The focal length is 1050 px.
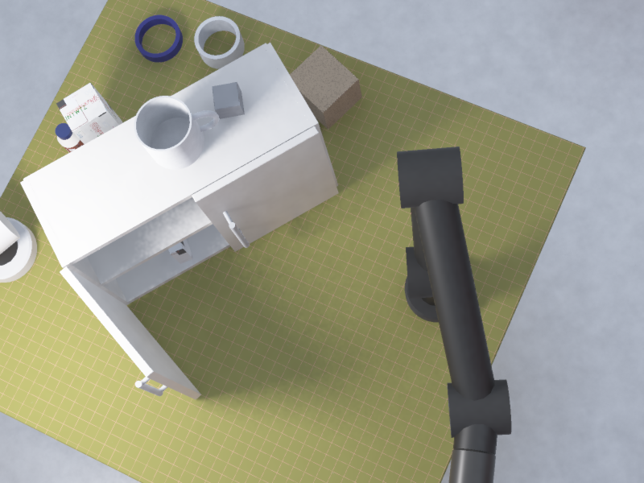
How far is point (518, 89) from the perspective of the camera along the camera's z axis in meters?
2.950

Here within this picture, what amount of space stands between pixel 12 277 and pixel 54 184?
37.4cm

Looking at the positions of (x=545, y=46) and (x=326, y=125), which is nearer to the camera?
(x=326, y=125)

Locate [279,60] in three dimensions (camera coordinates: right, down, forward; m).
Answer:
(-0.069, -0.297, 1.720)

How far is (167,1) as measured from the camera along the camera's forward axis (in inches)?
84.54

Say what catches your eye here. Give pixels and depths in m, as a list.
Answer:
- box (88, 113): 1.894 m

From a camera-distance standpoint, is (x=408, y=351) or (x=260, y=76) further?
(x=408, y=351)

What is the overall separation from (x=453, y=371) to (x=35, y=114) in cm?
186.7

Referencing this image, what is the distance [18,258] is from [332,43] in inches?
53.28

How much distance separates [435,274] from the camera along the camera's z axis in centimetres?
163.2

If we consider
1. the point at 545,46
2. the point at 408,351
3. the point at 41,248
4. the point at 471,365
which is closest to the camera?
the point at 471,365

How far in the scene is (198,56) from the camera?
210.8 cm

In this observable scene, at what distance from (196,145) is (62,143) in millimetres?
471

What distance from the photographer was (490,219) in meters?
1.957

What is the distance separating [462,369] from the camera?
166.2 centimetres

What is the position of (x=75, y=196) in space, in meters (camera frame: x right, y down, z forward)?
(-0.401, -0.074, 1.701)

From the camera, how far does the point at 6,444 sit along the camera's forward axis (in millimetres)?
2860

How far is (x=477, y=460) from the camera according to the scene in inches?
65.09
